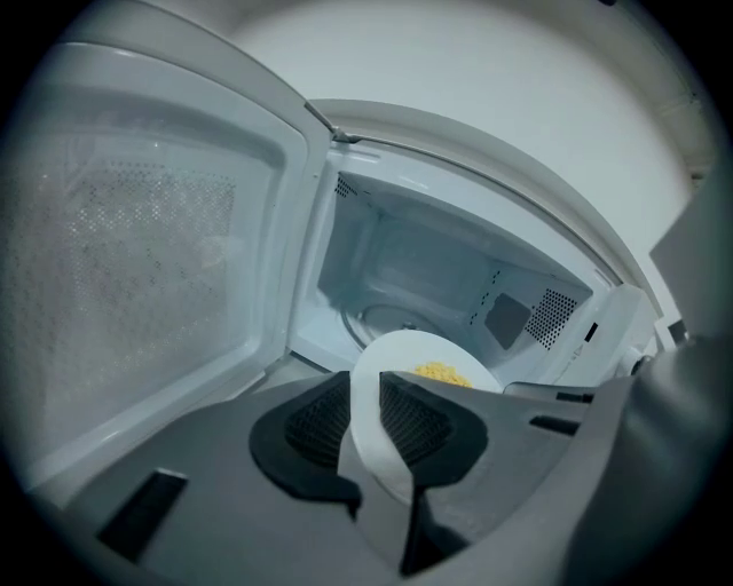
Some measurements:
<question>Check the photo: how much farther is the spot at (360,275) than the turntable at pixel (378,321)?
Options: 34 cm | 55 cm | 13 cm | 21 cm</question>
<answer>13 cm</answer>
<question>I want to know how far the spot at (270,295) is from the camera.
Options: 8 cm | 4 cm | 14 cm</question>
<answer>14 cm</answer>
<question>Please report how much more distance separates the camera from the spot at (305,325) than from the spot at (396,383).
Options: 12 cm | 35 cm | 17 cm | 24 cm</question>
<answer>12 cm</answer>
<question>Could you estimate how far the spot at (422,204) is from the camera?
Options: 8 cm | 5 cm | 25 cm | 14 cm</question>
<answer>14 cm</answer>
